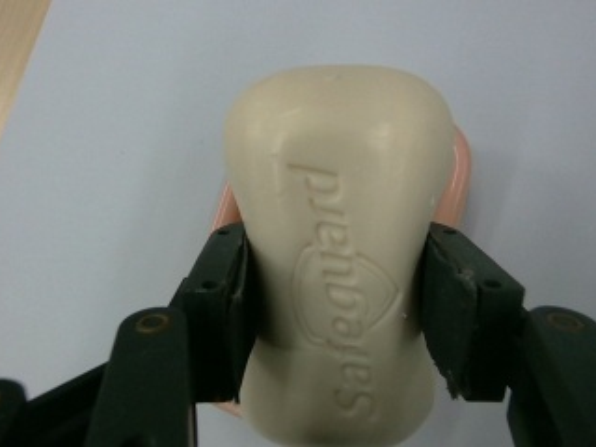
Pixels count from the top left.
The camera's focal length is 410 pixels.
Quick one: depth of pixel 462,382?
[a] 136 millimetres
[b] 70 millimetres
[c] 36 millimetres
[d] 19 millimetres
b
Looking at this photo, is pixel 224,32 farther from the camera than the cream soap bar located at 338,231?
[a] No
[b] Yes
b
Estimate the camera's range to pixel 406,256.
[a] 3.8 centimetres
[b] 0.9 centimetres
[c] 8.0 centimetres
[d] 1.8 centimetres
c
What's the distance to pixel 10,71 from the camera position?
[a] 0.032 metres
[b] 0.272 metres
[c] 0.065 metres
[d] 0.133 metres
b
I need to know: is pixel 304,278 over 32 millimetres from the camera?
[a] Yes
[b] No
a
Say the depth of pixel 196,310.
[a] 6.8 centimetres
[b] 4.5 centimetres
a
